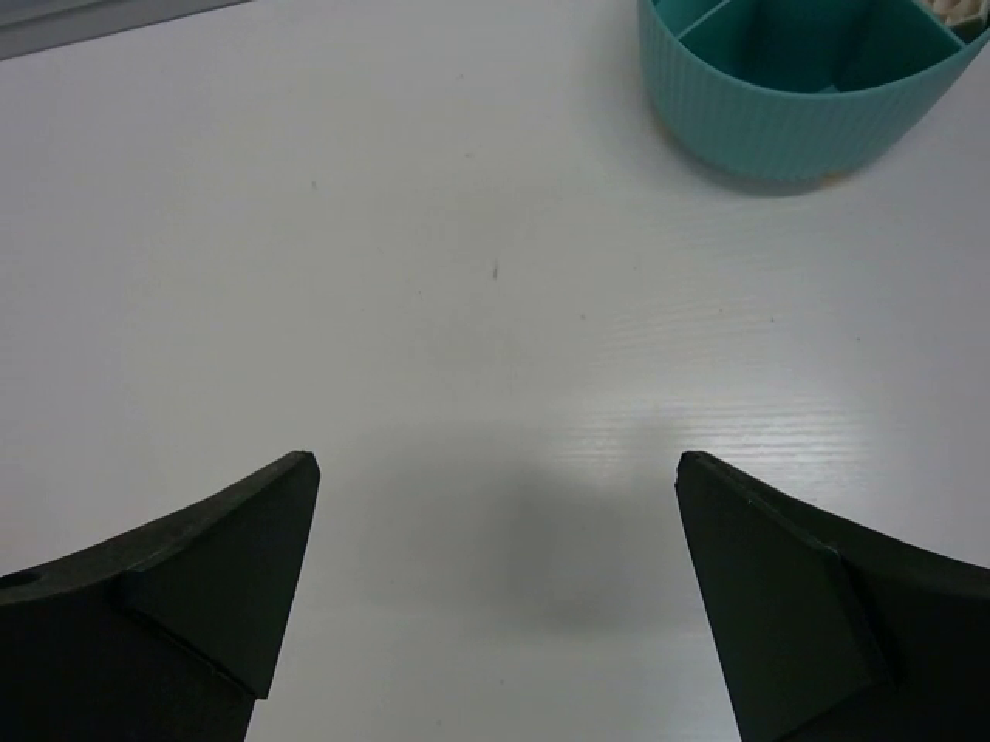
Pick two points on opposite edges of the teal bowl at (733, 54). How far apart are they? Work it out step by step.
Real span ≈ 12.1 cm
Opposite edges: (648, 90), (945, 90)
Apparent span = 945 − 648 = 297 px
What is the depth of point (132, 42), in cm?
42.8
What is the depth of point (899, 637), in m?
0.07
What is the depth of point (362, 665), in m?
0.33
